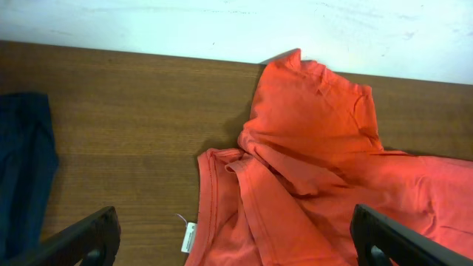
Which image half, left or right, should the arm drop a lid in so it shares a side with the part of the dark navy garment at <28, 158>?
left
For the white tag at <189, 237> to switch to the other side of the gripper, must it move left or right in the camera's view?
right
